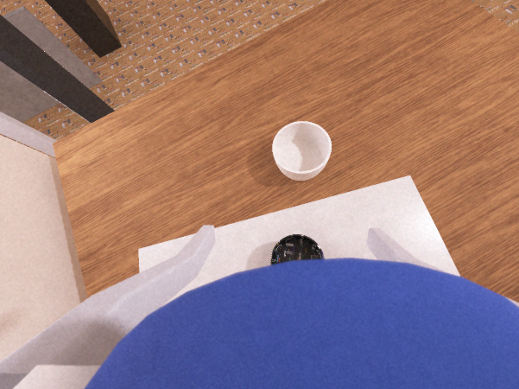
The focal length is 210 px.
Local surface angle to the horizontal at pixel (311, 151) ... 0°
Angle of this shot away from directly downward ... 20°
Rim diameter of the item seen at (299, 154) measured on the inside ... 12.0 cm
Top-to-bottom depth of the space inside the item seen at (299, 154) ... 6.0 cm
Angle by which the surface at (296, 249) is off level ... 0°
